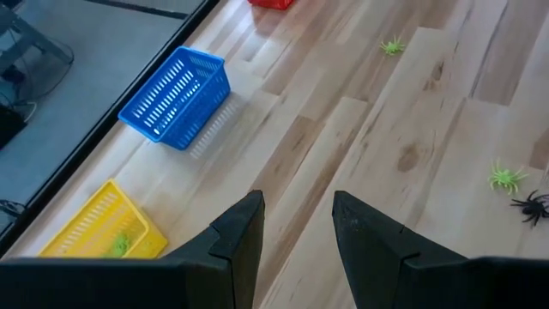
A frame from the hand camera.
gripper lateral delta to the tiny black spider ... Right: 22 cm.
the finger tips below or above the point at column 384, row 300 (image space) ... Above.
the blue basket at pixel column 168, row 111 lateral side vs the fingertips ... Left.
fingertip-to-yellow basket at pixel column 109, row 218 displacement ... Left: 24 cm, down: 15 cm, forward: 23 cm.
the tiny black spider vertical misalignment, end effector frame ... Down: 7 cm.
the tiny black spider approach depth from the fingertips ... 12 cm.
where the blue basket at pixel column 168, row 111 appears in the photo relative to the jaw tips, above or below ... Above.
